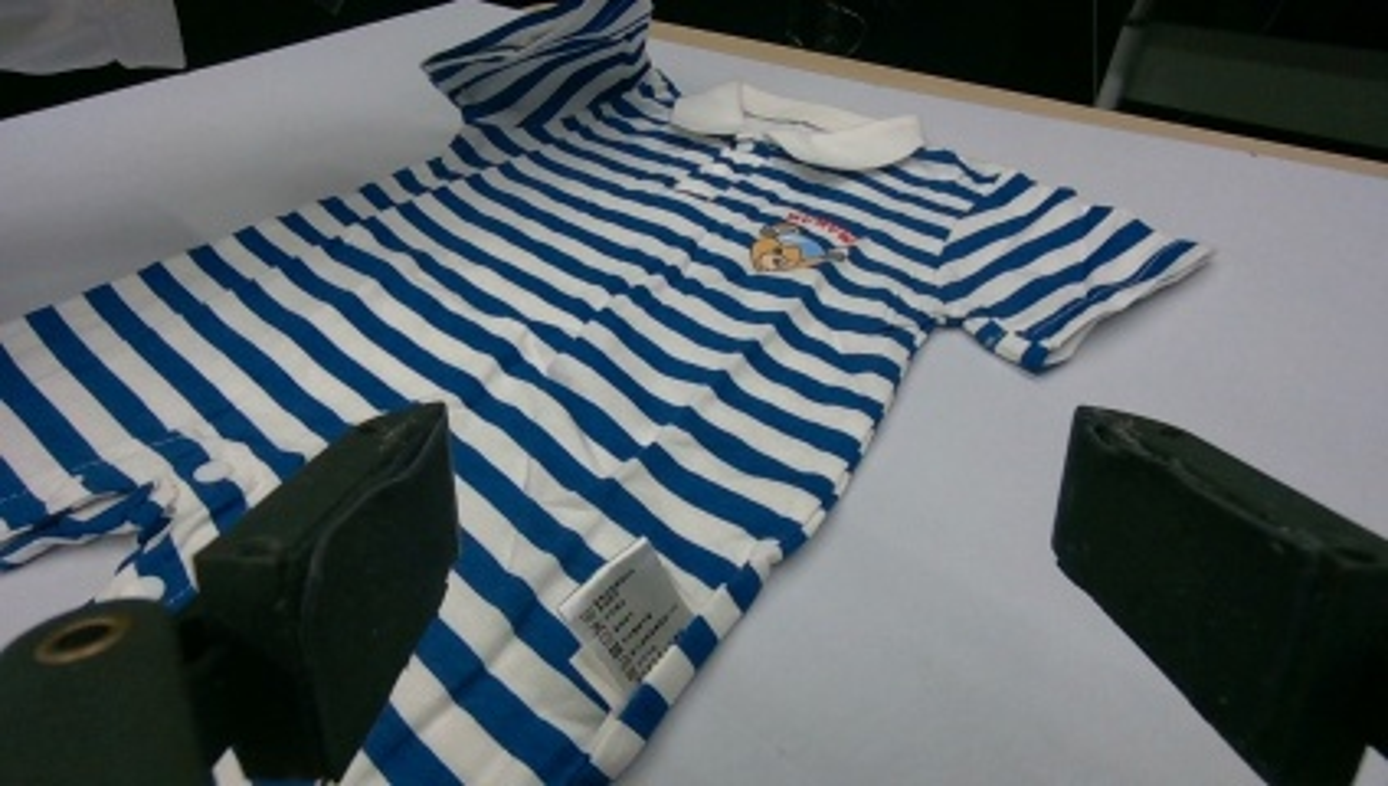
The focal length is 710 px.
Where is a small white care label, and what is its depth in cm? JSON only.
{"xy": [633, 623], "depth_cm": 15.4}
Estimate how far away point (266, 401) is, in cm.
23.1
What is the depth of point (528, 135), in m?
0.382
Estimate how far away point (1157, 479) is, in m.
0.078
